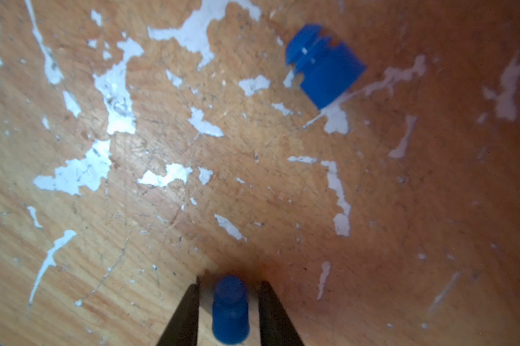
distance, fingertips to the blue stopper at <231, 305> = 0.4 in
